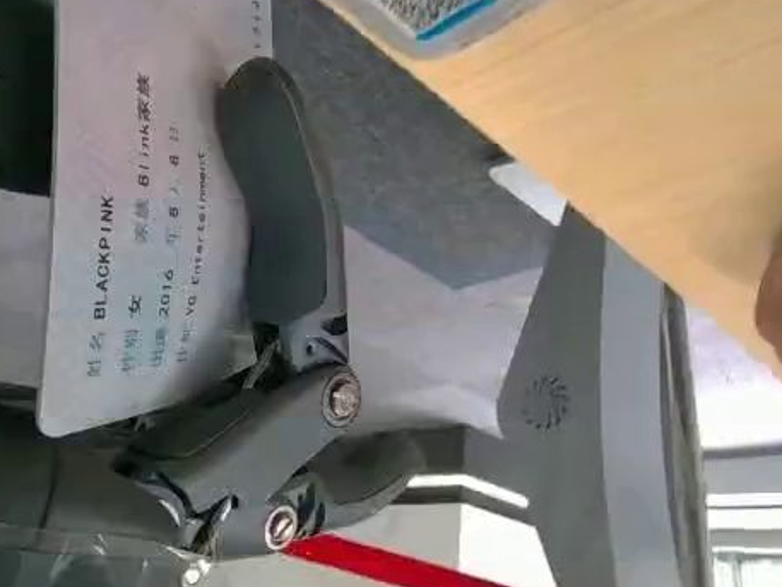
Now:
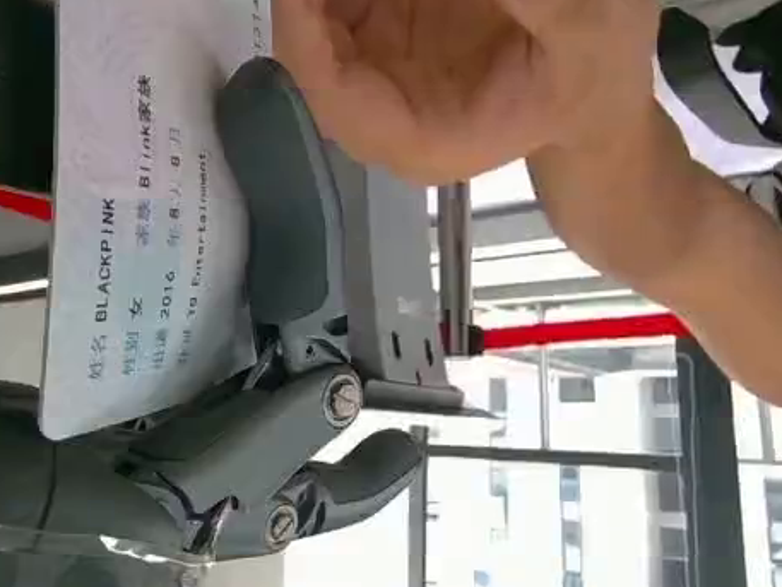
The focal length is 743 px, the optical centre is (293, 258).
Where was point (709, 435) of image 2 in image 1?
out of view
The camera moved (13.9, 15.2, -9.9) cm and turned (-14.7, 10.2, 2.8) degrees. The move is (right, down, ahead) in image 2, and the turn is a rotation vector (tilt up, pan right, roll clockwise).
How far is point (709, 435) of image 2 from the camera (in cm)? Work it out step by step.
Same point in image 1: out of view, so can't triangulate
Depth by eye ~ 289.2 cm
